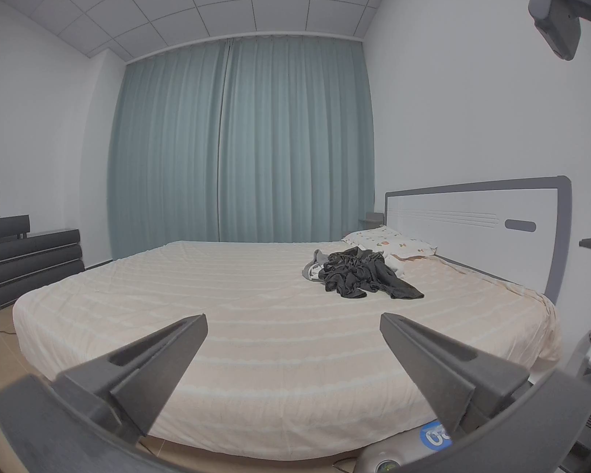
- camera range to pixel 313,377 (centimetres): 32.3
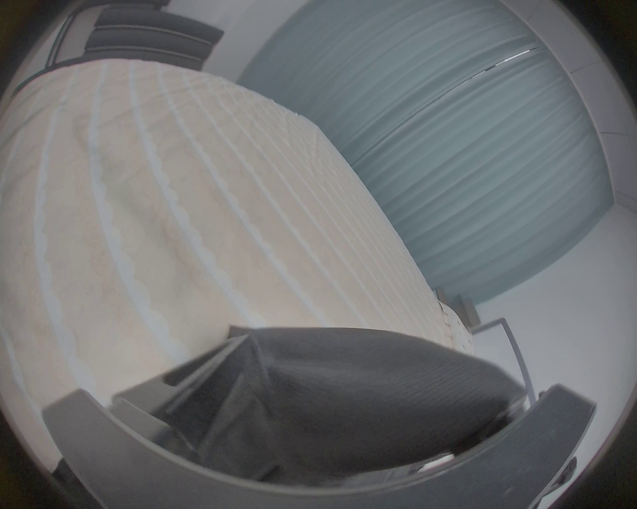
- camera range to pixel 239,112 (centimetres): 34.7
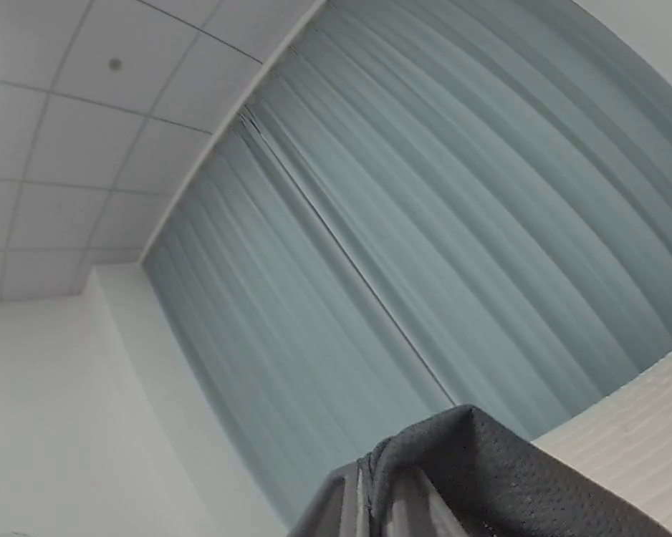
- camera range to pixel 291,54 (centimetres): 219.0
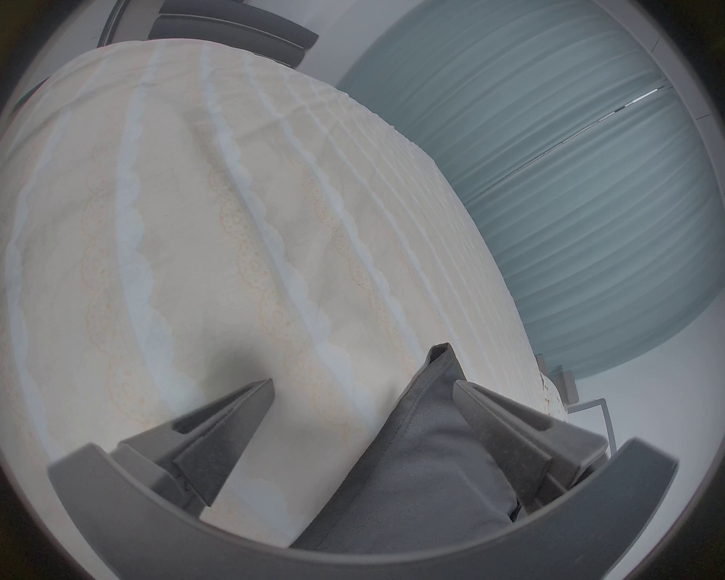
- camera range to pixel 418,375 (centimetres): 14.9
